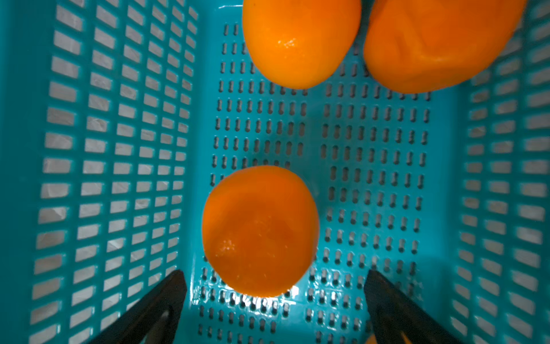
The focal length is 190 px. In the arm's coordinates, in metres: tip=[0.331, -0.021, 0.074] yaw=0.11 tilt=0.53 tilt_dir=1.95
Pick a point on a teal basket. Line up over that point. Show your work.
Teal basket: at (140, 104)
Spot straight below the gripper: (275, 281)
Offset right in the picture ≈ -0.088 m
Offset up in the picture ≈ 0.090 m
Picture right, in the arm's axes = (cos(yaw), sin(yaw)) = (cos(0.11), sin(0.11)) = (0.994, 0.110)
Picture up, in the arm's axes = (-sin(yaw), cos(yaw)) = (-0.110, 0.994)
Move = offset right * picture right + offset up * picture up = -0.088 * (0.994, 0.110) + 0.090 * (-0.110, 0.994) = (-0.097, 0.080) m
Goal = tip + move = (0.331, -0.021) + (-0.097, 0.080) = (0.234, 0.059) m
Distance to move = sqrt((-0.097)^2 + 0.080^2) = 0.126 m
Lined up before the move (within 0.02 m)? 0.126 >= 0.02, so no
